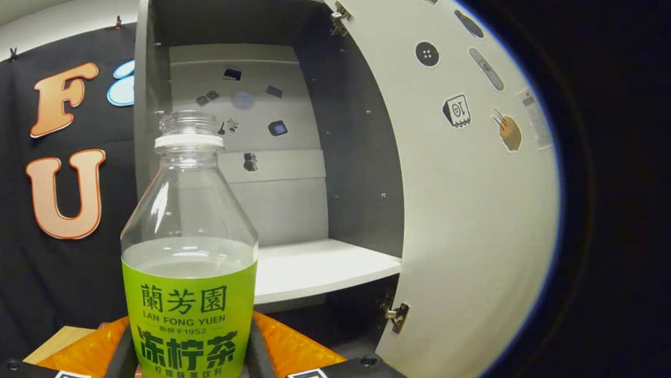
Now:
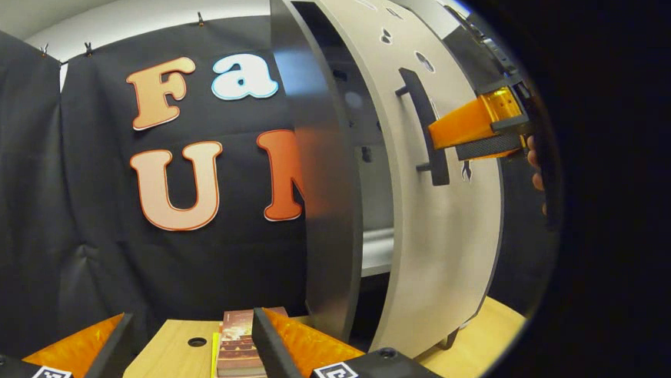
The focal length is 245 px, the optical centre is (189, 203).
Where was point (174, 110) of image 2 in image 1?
[69, 117]
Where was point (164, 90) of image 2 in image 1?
[64, 97]
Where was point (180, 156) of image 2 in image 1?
[67, 164]
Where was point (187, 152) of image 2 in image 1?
[73, 160]
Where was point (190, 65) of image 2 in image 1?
[93, 71]
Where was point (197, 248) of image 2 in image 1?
[86, 256]
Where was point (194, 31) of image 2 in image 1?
[107, 36]
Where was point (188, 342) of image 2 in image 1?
hidden
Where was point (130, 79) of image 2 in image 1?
[37, 86]
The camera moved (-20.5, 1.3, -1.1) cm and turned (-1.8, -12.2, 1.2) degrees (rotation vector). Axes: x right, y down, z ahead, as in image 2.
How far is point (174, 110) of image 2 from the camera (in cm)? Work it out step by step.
Same point in image 1: (69, 117)
Lens distortion: too large to triangulate
Estimated depth ≈ 77.6 cm
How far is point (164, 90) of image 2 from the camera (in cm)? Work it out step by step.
Same point in image 1: (64, 97)
Lens distortion: too large to triangulate
Estimated depth ≈ 78.3 cm
